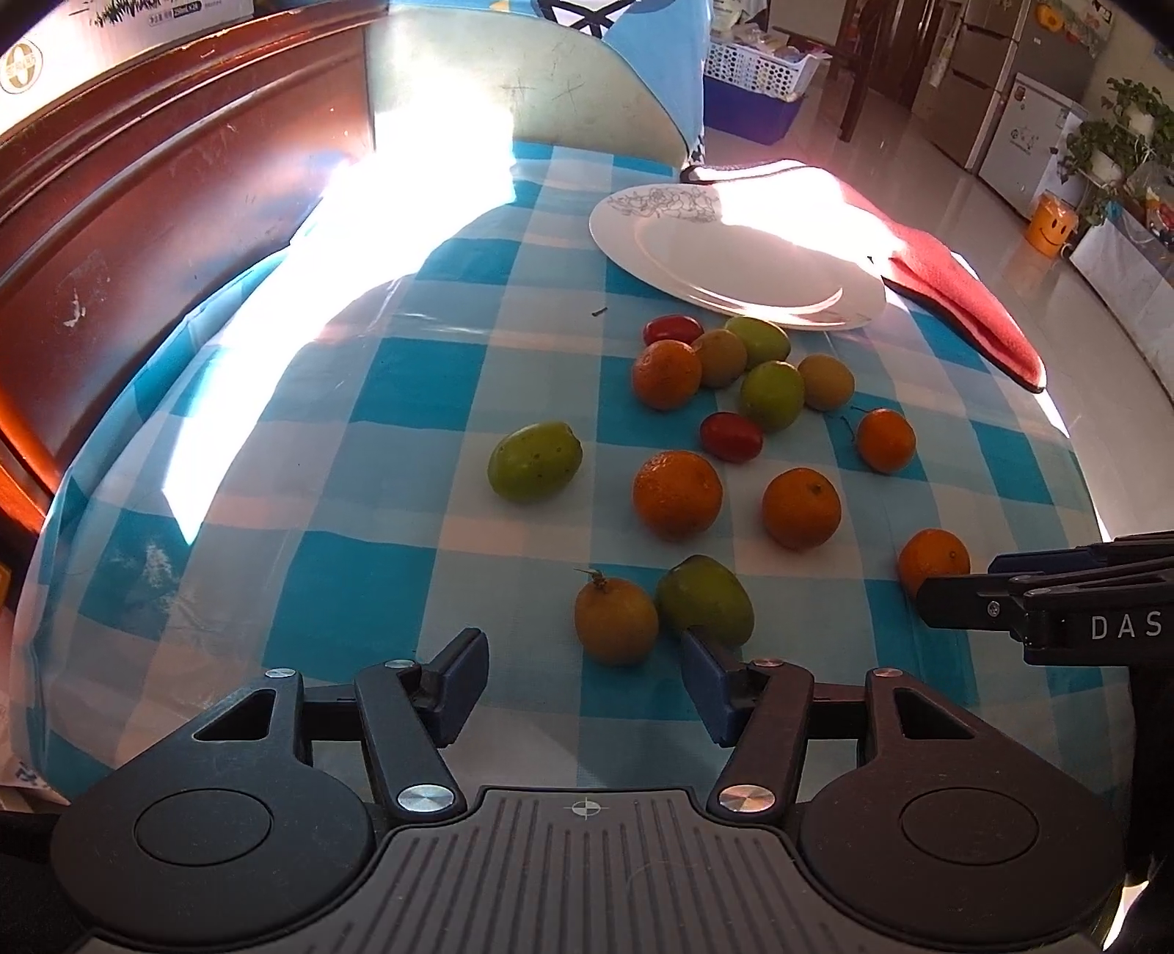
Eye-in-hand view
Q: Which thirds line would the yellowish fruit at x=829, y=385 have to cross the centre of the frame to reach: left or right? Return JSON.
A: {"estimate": "left"}
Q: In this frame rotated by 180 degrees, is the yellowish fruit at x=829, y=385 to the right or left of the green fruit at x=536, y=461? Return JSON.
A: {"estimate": "left"}
